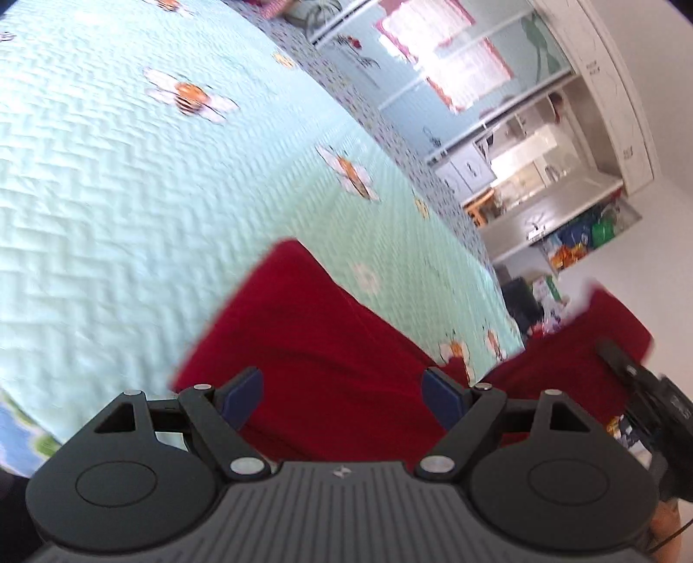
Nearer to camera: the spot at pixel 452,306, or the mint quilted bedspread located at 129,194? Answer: The mint quilted bedspread located at 129,194
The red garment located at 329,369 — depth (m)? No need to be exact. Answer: 0.24 m
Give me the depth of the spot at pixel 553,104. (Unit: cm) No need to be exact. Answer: 183 cm
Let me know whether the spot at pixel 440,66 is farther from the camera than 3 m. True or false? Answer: False
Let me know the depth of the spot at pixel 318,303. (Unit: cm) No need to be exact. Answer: 27 cm
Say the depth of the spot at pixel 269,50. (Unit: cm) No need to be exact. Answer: 63 cm
